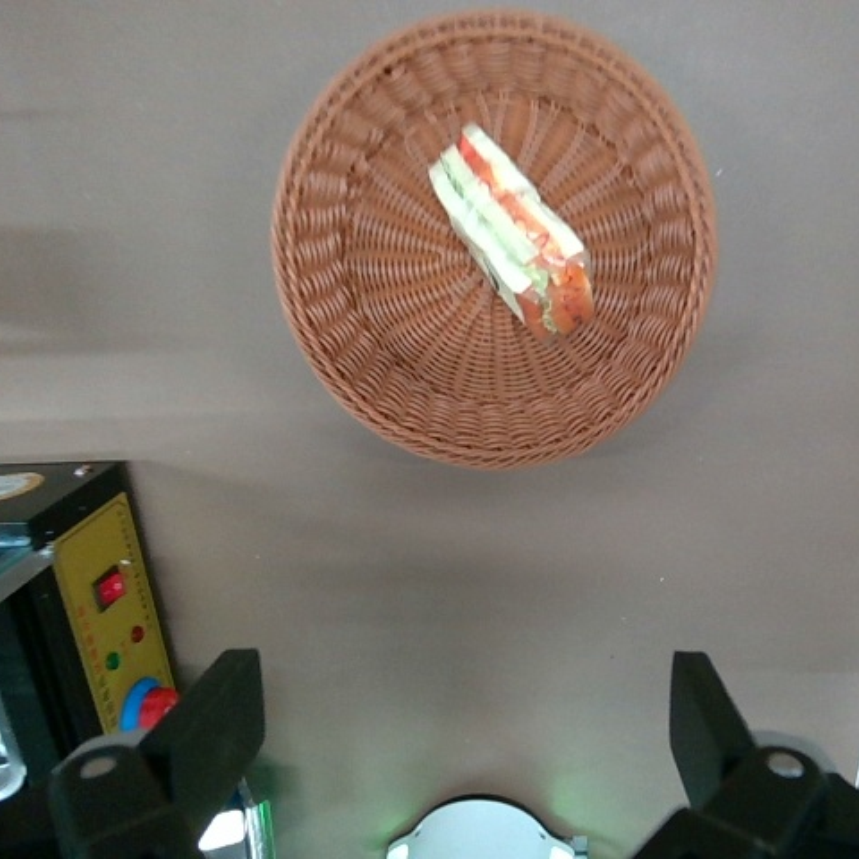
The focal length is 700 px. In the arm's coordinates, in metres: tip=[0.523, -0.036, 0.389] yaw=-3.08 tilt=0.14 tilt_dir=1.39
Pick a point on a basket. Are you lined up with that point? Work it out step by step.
Basket: pixel (401, 326)
Where the gripper would land: (521, 357)
Gap right in the picture ≈ -0.089 m
Gap up in the picture ≈ 0.024 m
Picture right, in the arm's axes = (cos(yaw), sin(yaw)) = (cos(-3.08), sin(-3.08)) = (-0.998, -0.062)
Picture up, in the arm's axes = (-sin(yaw), cos(yaw)) = (0.062, -0.998)
Move = gap right · picture right + gap up · picture up = -0.089 · (-0.998, -0.062) + 0.024 · (0.062, -0.998) = (0.090, -0.018) m
New position = tip + move = (0.523, -0.036) + (0.090, -0.018) = (0.613, -0.054) m
Distance to move = √(0.090² + (-0.018)²) = 0.092 m
Lined up (within 0.02 m)? 0.092 ≥ 0.02, so no
